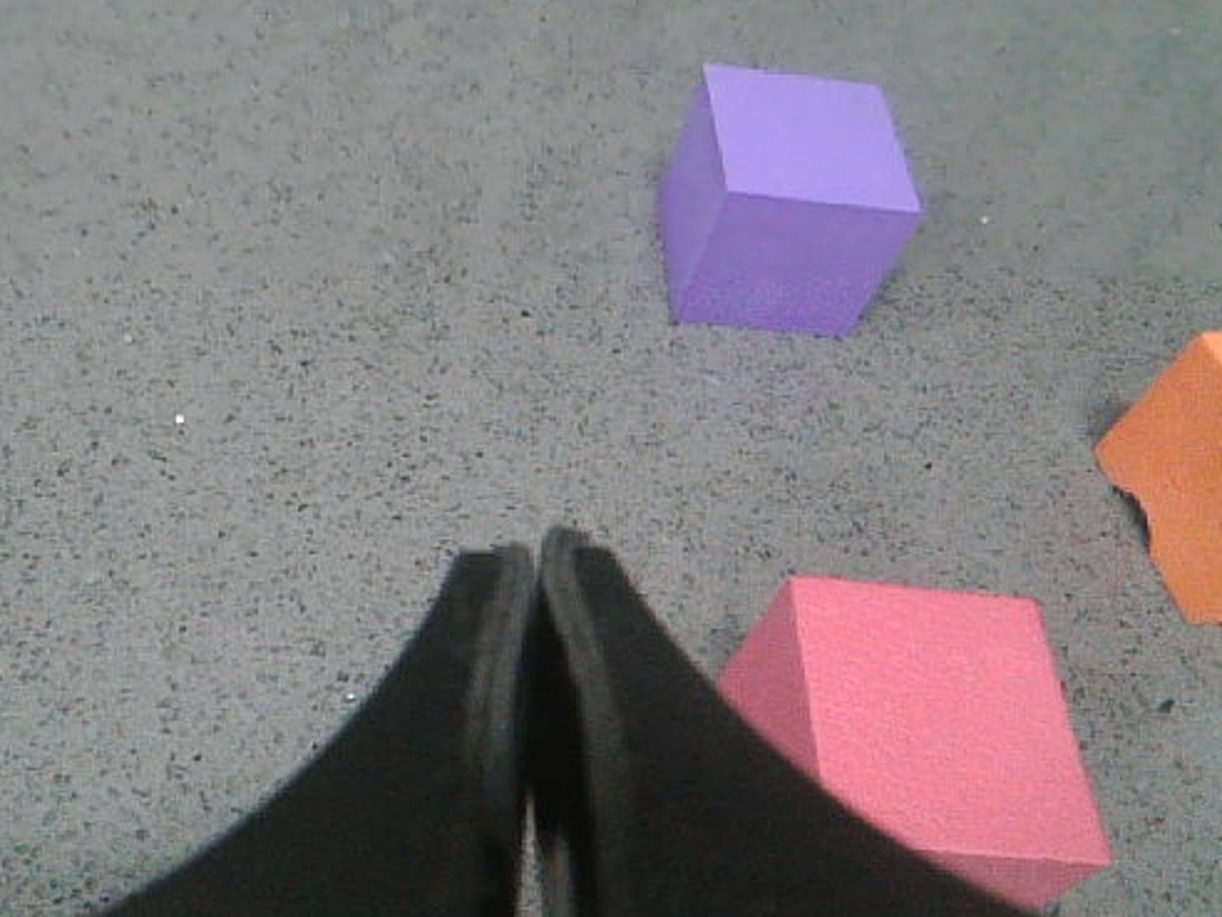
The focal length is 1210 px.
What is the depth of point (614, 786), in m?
0.076
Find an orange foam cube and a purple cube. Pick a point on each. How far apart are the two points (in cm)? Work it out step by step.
Orange foam cube: at (1215, 451), depth ≈ 34.5 cm
Purple cube: at (791, 205), depth ≈ 35.8 cm
Offset across the image ≈ 13.6 cm
Depth offset = 35.8 − 34.5 = 1.3 cm
Total distance = √(offset across the image² + depth offset²) = √(13.6² + 1.3²) = 13.7 cm
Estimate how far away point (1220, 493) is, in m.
0.343
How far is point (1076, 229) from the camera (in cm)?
46.5
